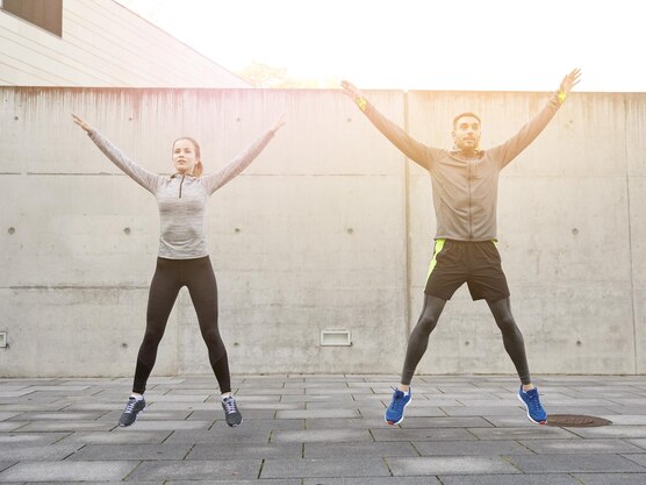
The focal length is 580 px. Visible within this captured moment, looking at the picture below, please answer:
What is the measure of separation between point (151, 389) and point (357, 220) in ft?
9.68

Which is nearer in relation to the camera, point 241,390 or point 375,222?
point 241,390

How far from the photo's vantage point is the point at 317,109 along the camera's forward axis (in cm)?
714

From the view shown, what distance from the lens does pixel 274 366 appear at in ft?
22.3

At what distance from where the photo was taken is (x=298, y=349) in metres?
6.82

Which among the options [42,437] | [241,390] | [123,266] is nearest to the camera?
[42,437]

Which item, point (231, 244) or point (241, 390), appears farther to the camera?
point (231, 244)

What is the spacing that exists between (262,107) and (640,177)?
4674mm

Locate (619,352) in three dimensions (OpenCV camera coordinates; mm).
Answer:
(3476, 1292, 6768)

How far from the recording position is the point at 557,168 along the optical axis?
277 inches

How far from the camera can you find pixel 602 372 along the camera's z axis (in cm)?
674

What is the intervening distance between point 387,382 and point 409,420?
2043 mm

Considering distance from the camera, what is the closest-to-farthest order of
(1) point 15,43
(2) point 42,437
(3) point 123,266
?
(2) point 42,437, (3) point 123,266, (1) point 15,43

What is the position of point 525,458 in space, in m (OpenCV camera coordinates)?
(1.06, 1.13, 3.02)

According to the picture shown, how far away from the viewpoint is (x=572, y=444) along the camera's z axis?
3.32 meters

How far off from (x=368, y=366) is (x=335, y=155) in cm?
255

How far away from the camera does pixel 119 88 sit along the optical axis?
7113mm

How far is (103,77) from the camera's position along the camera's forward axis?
16.7 m

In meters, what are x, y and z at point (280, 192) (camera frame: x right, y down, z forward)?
(-0.51, -0.60, 7.03)

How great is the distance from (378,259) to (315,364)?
1426 millimetres

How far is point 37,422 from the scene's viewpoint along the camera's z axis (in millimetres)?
4162

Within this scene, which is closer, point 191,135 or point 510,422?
point 510,422

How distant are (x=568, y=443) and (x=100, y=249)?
5500 mm
